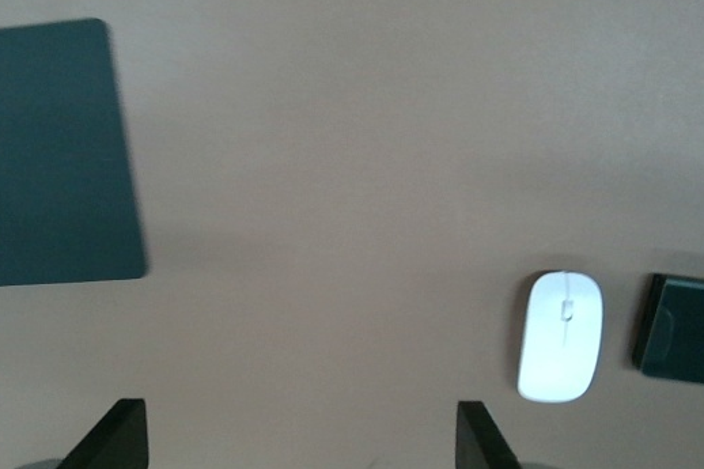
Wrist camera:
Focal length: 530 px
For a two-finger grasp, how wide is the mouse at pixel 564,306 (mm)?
57 millimetres

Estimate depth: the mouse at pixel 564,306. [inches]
15.8 inches

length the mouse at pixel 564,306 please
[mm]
106 millimetres

